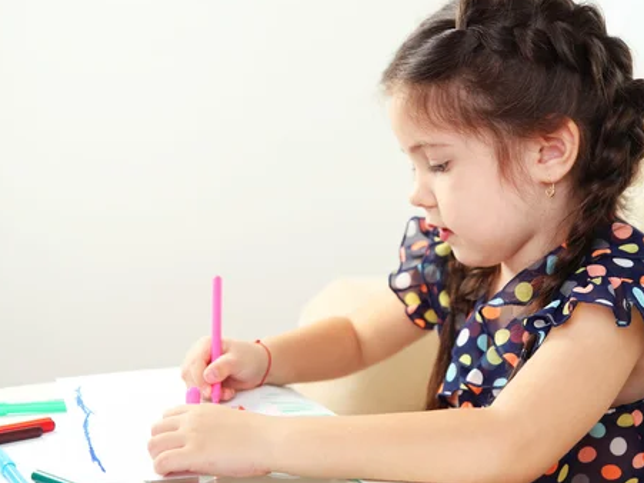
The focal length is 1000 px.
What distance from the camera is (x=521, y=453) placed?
0.70m

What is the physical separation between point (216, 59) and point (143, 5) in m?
0.17

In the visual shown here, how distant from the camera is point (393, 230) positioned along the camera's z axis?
216 centimetres

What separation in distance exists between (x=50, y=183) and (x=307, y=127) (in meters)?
0.53

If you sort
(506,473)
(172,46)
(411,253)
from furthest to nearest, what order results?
(172,46) > (411,253) > (506,473)

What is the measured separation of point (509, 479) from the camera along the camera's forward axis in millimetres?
695

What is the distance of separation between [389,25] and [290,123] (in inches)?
12.1

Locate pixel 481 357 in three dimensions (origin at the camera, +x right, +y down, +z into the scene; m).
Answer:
(0.15, 0.11, 0.91)

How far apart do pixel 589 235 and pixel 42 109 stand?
113cm

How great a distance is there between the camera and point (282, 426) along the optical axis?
689mm

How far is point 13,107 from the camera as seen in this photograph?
5.54 ft

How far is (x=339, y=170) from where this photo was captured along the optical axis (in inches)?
80.9

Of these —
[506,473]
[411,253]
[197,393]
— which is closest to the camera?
[506,473]

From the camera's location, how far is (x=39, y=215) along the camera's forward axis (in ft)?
5.70

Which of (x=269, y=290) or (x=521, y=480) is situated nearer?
(x=521, y=480)

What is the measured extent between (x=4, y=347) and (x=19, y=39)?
0.52m

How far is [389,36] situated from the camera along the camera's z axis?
2.08m

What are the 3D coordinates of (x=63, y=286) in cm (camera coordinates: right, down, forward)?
(-46, 8, 178)

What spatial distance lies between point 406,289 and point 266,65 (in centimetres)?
100

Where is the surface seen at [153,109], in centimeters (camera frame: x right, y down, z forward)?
(-30, -24, 183)

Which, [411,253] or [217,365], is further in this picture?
[411,253]

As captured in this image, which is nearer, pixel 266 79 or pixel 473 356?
pixel 473 356

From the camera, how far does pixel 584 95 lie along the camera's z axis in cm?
84
